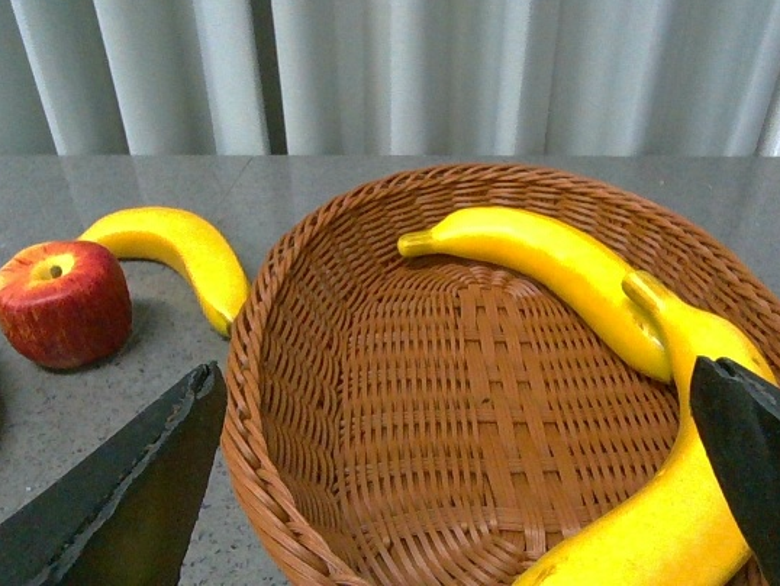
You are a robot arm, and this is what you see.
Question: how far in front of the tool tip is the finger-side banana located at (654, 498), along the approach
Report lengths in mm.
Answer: 53 millimetres

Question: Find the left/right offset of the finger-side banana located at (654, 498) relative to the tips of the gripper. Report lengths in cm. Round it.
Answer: right by 8 centimetres

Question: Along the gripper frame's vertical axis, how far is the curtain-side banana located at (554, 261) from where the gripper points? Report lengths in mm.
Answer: down by 118 millimetres

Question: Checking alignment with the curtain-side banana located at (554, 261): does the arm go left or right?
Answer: right

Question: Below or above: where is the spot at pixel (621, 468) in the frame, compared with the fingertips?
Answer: below

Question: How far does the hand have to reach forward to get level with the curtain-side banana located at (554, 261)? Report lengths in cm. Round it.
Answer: 23 centimetres

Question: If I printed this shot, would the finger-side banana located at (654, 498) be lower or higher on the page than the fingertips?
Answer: lower

